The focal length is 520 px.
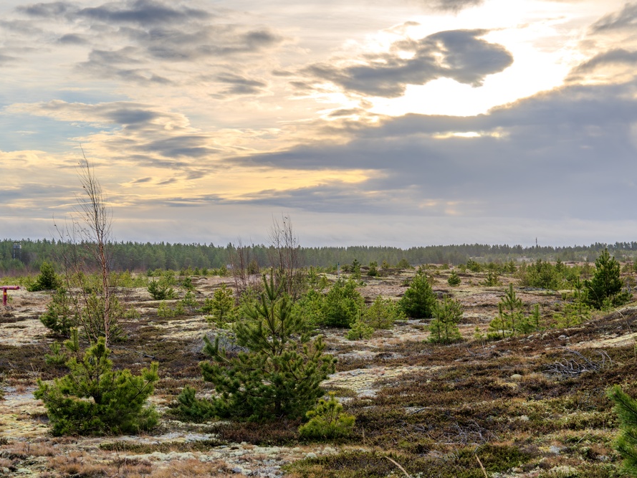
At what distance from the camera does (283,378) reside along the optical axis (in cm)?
1185

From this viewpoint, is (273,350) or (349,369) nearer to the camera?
(273,350)

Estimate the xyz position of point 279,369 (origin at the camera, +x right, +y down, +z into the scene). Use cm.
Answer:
(-92, 306, 1219)

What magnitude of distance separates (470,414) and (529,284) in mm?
52206

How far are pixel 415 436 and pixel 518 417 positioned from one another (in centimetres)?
244

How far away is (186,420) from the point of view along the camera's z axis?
12922 mm

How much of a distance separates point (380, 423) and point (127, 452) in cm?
537

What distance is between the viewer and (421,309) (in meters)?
36.0

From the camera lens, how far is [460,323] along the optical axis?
112ft

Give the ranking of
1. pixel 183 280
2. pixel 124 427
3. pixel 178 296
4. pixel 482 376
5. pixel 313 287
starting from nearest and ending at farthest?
pixel 124 427
pixel 482 376
pixel 313 287
pixel 178 296
pixel 183 280

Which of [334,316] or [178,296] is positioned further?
[178,296]

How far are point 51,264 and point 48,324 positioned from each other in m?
38.0

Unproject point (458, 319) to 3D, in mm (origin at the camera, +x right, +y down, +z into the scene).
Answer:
(7639, 4373, 28175)

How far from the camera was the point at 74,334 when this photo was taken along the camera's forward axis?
1138 centimetres

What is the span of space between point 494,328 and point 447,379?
976cm

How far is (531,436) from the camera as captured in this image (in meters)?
9.69

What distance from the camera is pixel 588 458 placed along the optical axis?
26.5ft

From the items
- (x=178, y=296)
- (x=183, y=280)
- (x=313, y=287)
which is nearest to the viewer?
(x=313, y=287)

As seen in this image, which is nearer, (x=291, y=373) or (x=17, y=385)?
(x=291, y=373)

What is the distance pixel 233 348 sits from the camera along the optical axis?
22480 mm

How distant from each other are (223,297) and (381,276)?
44048 millimetres

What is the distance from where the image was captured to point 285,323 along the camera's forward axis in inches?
484

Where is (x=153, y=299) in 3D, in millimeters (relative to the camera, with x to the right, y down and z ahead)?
(-15860, 5813, 50122)
